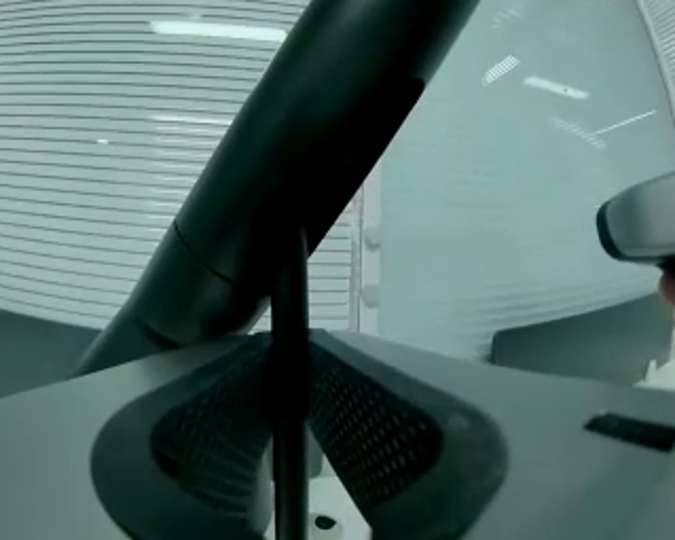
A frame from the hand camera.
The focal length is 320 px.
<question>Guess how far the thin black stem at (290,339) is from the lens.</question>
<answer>~0.11 m</answer>
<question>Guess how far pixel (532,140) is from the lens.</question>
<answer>~0.64 m</answer>
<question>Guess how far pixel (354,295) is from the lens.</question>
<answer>~0.54 m</answer>
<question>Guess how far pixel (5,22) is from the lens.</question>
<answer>~0.30 m</answer>
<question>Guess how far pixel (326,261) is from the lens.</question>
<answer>~0.53 m</answer>
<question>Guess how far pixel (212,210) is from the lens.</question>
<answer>~0.10 m</answer>
